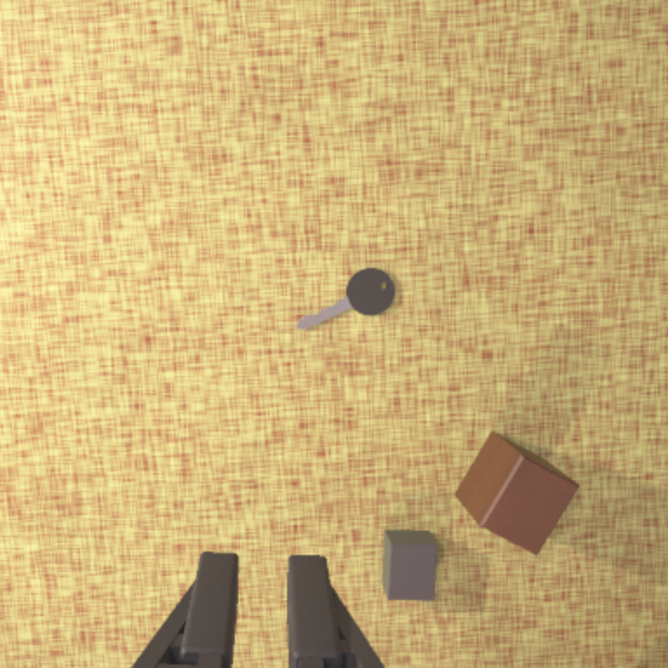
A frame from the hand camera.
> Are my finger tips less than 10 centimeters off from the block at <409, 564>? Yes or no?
No.
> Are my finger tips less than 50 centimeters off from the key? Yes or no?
Yes.
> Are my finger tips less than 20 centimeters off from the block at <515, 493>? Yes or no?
No.
